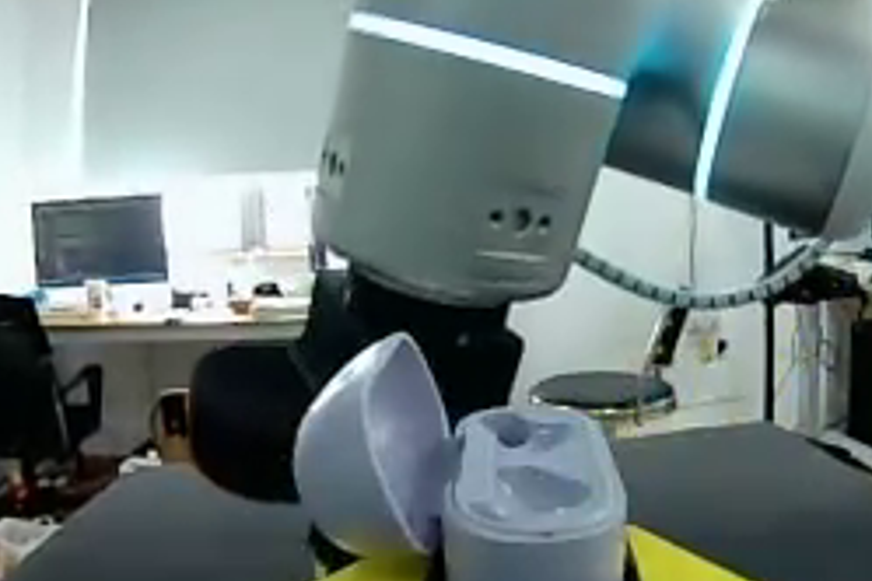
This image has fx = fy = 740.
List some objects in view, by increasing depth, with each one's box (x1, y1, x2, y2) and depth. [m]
round black stool: [529, 371, 676, 434], 1.719 m
computer monitor: [32, 192, 168, 287], 2.431 m

